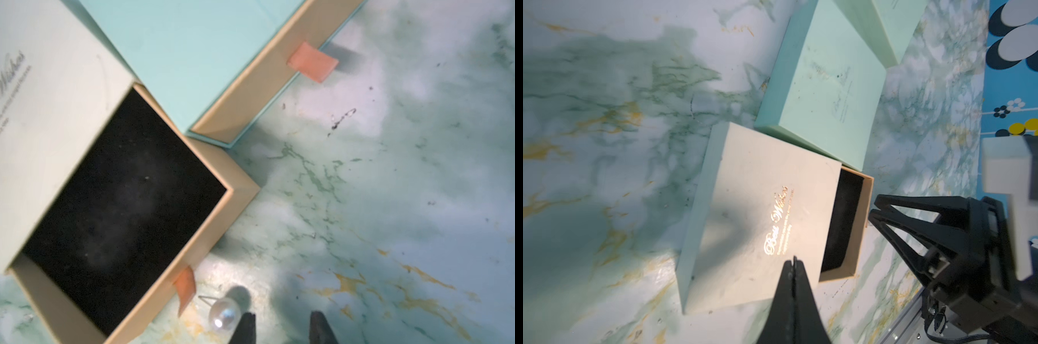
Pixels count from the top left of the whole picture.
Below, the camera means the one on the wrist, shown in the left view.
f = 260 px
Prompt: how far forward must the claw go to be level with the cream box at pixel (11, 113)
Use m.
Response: 0.040 meters.

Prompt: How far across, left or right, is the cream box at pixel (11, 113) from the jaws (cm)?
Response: 10.7 centimeters left.

